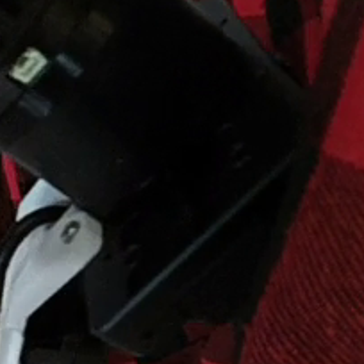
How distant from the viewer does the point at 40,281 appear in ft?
0.499

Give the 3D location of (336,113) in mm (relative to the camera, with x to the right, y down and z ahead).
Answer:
(19, -8, 71)

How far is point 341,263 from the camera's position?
7.1 cm

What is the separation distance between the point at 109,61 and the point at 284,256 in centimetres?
6.2

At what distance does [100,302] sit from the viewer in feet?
0.430

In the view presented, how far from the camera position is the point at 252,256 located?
120mm

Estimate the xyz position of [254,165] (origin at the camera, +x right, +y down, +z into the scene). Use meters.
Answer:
(0.014, -0.003, 0.118)

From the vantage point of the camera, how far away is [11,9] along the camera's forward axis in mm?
110

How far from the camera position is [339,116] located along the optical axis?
0.071 metres

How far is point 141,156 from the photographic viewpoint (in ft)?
0.430

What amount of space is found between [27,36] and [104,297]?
0.187 ft

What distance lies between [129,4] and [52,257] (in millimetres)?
66

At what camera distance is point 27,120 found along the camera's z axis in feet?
0.406

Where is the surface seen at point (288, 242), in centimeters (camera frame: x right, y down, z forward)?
(1.3, 0.8, 7.5)

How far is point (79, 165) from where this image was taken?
0.132 meters
